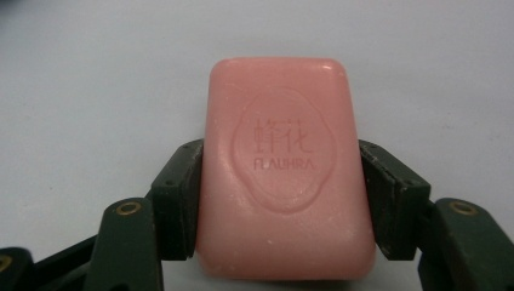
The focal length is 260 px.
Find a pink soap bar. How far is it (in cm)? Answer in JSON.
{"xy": [284, 221], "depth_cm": 7.0}
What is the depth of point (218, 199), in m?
0.073
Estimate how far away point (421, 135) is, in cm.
11.2
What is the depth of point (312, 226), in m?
0.069
